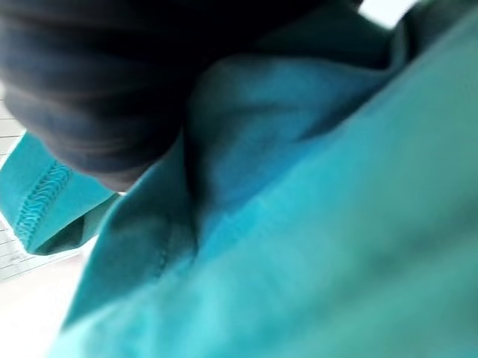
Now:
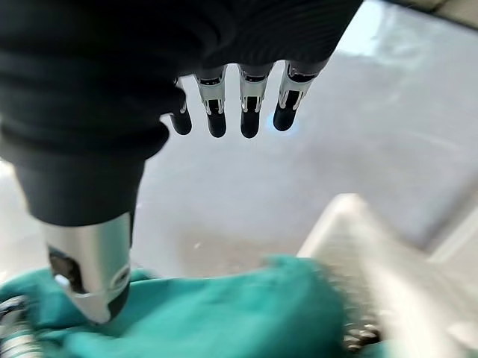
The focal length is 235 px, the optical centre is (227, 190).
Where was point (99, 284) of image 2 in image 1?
moved
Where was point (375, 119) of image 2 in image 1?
out of view
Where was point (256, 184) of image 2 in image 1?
out of view
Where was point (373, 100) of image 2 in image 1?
out of view
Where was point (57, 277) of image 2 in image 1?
moved
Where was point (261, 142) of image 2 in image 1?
out of view
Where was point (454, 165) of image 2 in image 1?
out of view
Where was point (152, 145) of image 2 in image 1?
on the gripper
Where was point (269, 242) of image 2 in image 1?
out of view
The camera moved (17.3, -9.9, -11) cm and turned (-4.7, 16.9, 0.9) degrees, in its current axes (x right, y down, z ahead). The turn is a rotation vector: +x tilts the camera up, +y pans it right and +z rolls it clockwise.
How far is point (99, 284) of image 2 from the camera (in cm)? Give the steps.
In image 1: it moved, so can't triangulate
Estimated depth ≈ 7.7 cm
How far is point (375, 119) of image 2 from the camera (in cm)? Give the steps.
In image 1: out of view, so can't triangulate
Estimated depth ≈ 33.4 cm
